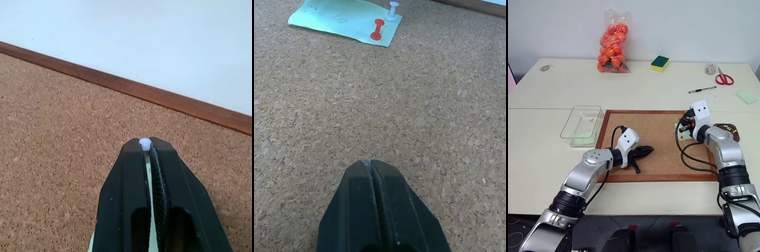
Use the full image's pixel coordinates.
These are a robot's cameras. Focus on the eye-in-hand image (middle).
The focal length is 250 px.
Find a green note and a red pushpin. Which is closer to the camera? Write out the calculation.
Green note: pixel (335, 18), depth ≈ 18.7 cm
Red pushpin: pixel (377, 29), depth ≈ 16.7 cm
Depths: 16.7 < 18.7
Closer: red pushpin
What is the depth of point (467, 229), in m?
0.09
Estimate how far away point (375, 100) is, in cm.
13.3
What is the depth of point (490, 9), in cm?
19.9
